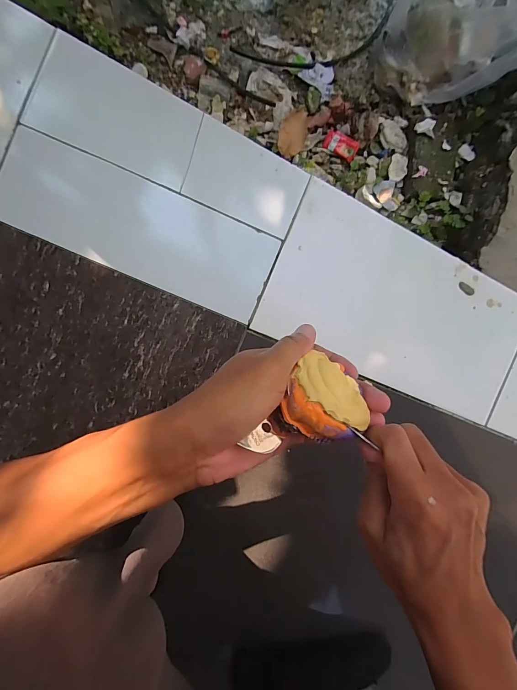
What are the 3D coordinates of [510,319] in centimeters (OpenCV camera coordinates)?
(38.8, -3.9, 50.9)

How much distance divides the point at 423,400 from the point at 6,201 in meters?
0.680

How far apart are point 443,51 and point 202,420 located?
0.747 meters

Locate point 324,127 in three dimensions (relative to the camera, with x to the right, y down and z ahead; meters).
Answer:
(0.125, -0.410, 0.622)

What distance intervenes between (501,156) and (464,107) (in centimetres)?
16.3

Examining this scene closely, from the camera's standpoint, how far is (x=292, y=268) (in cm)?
49.1

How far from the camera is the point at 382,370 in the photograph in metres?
0.506

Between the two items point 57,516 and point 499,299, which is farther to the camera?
point 499,299

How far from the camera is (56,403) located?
0.480m

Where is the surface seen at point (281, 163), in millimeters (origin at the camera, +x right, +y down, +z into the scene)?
(33, -261, 476)

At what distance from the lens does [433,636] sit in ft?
0.677

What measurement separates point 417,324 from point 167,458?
444 mm

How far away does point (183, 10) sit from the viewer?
2.097 ft

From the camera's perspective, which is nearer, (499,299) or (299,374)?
(299,374)

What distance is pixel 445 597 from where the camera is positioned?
0.658 ft

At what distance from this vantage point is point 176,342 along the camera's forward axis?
19.07 inches

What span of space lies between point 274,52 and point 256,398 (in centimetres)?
75.7

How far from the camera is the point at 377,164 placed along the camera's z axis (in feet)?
2.050

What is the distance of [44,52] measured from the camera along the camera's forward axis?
1.466ft

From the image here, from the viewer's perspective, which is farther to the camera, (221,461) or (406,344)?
(406,344)

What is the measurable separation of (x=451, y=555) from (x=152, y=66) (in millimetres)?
854
